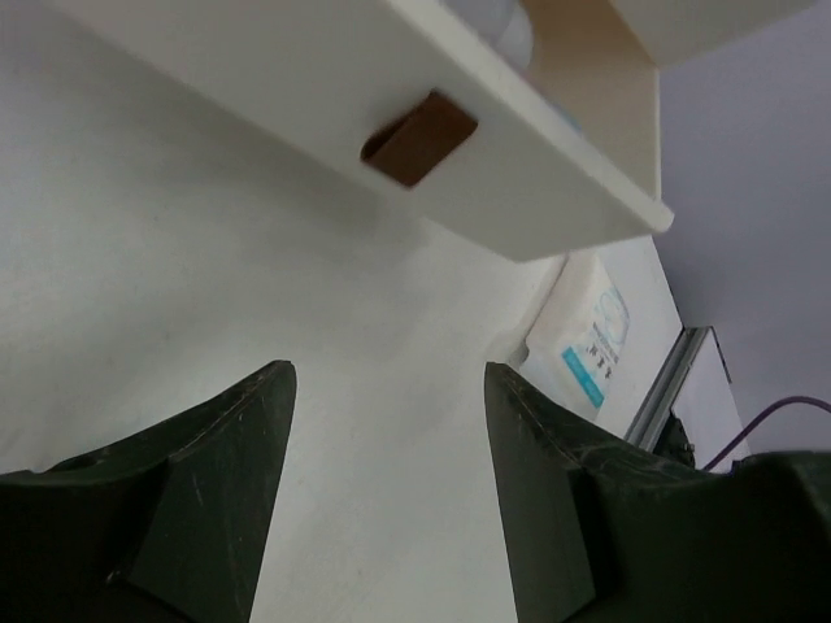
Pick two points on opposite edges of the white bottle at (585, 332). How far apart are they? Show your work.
True span ≈ 7.0 cm
Edges: (542, 311), (621, 351)
Apparent span = √((621 - 542)² + (351 - 311)²) = 89 px
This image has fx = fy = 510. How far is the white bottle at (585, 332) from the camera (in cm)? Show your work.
Distance from the camera = focal length · true span / apparent span = 510 · 7.0 / 89 = 40.1 cm
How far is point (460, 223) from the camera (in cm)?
22.3
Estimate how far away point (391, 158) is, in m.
0.172
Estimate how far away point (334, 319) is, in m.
0.283
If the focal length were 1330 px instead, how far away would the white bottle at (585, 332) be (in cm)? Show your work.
Distance from the camera = focal length · true span / apparent span = 1330 · 7.0 / 89 = 104.6 cm
